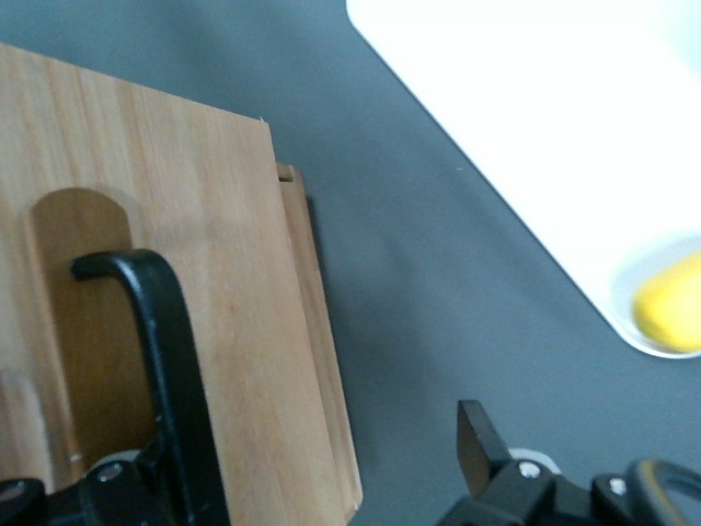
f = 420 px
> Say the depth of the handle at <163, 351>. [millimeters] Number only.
110
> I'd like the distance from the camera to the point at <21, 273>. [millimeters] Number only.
121
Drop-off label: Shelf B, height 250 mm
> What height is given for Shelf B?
250 mm
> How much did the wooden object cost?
The photo can't show that.
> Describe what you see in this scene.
A light wooden object with a rounded slot sits on the left of a blue-grey surface, and part of a white tray-like object holding something yellow is at the upper right. Black gripper parts come in from the bottom edge, including a curved one in front of the wood.
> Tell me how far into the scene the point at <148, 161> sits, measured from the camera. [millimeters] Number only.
161
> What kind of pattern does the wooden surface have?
It has a natural wood grain with fine streaks.
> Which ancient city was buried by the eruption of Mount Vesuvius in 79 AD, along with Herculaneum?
Pompeii
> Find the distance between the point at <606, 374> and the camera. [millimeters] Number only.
306
